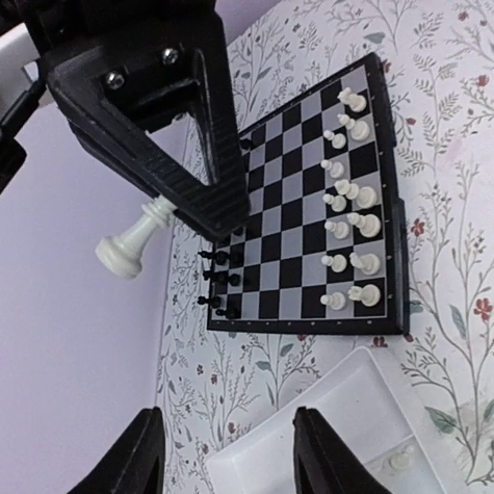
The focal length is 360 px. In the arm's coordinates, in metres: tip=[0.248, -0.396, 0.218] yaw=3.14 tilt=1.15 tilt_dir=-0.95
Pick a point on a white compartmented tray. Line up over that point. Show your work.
White compartmented tray: pixel (366, 397)
Where the gripper would land: (457, 380)
Offset right in the picture ≈ -0.083 m
Offset up in the picture ≈ -0.007 m
Picture right, in the arm's axes = (cos(yaw), sin(yaw)) = (cos(3.14), sin(3.14)) = (-1.000, 0.002)
Picture up, in the arm's axes = (-sin(yaw), cos(yaw)) = (-0.002, -1.000)
Move = offset right × picture right + offset up × picture up = -0.083 × (-1.000, 0.002) + (-0.007) × (-0.002, -1.000) = (0.083, 0.007) m
Target = tip + move = (0.248, -0.396) + (0.083, 0.007) = (0.331, -0.389) m
Length of the move = √(0.083² + 0.007²) = 0.083 m
Lined up already (within 0.02 m)? 0.083 ≥ 0.02, so no
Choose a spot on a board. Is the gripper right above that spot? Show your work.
Board: pixel (283, 243)
Where the gripper would land: (457, 380)
Offset right in the picture ≈ -0.158 m
Offset up in the picture ≈ 0.156 m
Picture right, in the arm's axes = (cos(yaw), sin(yaw)) = (cos(3.14), sin(3.14)) = (-1.000, 0.002)
Picture up, in the arm's axes = (-sin(yaw), cos(yaw)) = (-0.002, -1.000)
Move = offset right × picture right + offset up × picture up = -0.158 × (-1.000, 0.002) + 0.156 × (-0.002, -1.000) = (0.158, -0.156) m
Target = tip + move = (0.248, -0.396) + (0.158, -0.156) = (0.406, -0.552) m
Length of the move = √(0.158² + (-0.156)²) = 0.222 m
Lined up (within 0.02 m)? 0.222 ≥ 0.02, so no
